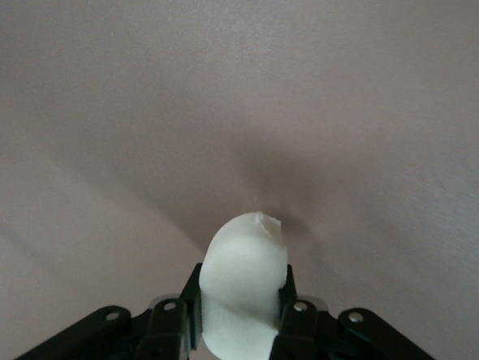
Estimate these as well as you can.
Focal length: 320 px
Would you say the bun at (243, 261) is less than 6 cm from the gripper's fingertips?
yes
